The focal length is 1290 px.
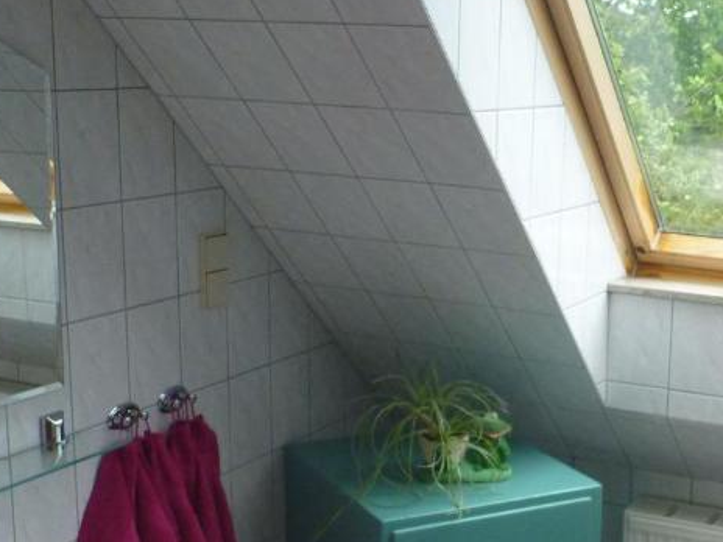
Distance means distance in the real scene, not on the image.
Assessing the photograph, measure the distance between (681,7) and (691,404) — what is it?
829mm

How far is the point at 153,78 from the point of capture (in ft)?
7.87

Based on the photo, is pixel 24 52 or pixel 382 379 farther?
pixel 382 379

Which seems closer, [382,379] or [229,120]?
[229,120]

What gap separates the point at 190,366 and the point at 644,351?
0.93 meters

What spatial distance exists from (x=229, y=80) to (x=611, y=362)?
39.6 inches

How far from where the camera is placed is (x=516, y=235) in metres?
2.34

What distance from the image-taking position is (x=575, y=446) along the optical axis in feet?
9.93

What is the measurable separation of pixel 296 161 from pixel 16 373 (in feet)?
2.05

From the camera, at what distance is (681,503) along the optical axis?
2922 millimetres

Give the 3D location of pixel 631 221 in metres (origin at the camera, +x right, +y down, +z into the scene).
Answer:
(0.56, -0.10, 2.64)

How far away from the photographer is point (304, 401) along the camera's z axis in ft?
9.70

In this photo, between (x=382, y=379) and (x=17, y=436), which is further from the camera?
(x=382, y=379)

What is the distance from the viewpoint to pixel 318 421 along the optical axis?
9.87 ft

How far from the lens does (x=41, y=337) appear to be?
2.24m

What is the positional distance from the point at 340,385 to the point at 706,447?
876 mm

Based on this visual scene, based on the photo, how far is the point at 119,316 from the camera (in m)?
2.40

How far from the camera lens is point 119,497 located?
2.38 meters

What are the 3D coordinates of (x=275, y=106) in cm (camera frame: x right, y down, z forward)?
(-15, -28, 230)

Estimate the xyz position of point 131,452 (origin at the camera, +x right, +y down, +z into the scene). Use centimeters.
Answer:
(-42, 34, 242)

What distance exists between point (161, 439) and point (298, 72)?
77 cm
